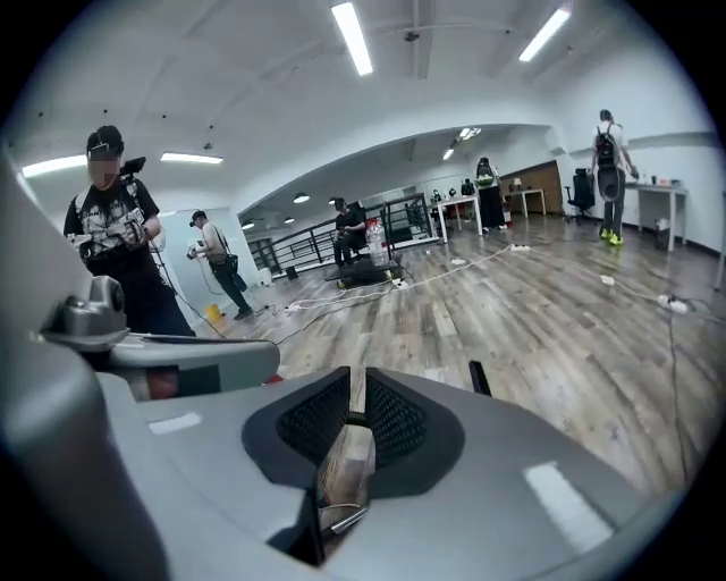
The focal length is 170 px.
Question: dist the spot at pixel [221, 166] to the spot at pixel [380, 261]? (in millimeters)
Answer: approx 4871 mm

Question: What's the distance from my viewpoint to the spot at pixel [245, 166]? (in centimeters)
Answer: Approximately 324.3 cm.

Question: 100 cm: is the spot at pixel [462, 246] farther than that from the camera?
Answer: Yes.

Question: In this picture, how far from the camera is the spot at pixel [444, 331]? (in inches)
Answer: Around 34.7 in.

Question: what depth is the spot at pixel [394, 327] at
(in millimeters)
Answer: 1067 mm from the camera.

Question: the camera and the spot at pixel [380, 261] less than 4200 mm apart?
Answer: Yes.

